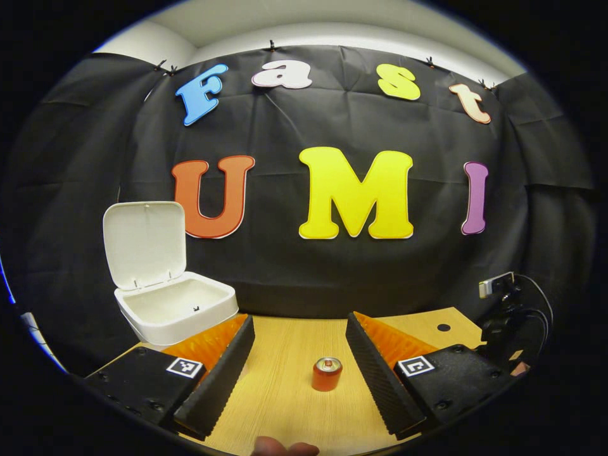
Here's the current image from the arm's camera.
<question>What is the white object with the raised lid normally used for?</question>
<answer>It is a box for storing things inside.</answer>
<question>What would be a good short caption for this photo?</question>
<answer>A gripper reaches over a wooden table in front of a black backdrop decorated with colourful letters.</answer>
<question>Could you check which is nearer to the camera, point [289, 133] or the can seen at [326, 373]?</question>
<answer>Out of point [289, 133] and the can seen at [326, 373], closest to the camera is the can seen at [326, 373].</answer>
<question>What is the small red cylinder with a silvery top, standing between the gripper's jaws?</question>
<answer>A small can</answer>
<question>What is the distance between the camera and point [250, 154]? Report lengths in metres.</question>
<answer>From the viewpoint of this photo, point [250, 154] is 0.598 m away.</answer>
